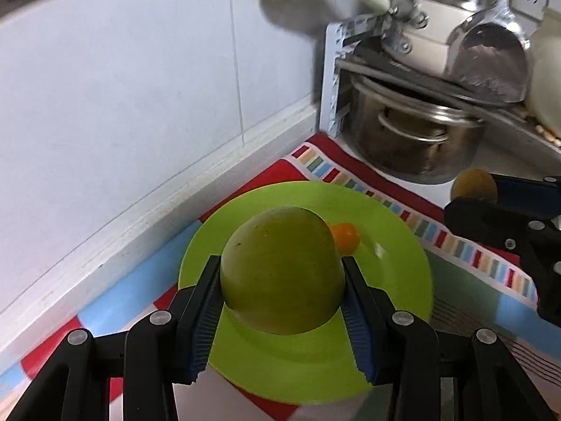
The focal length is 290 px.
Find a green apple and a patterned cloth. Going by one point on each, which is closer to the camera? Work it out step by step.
Green apple: pixel (283, 276), depth: about 8.7 cm
Patterned cloth: pixel (480, 289), depth: about 23.1 cm
Comparison: 8.7 < 23.1
Answer: green apple
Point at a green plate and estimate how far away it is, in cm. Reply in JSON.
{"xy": [312, 366], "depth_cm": 18.7}
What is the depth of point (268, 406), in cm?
17.2
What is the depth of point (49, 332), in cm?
17.4
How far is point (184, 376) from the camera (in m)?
0.062
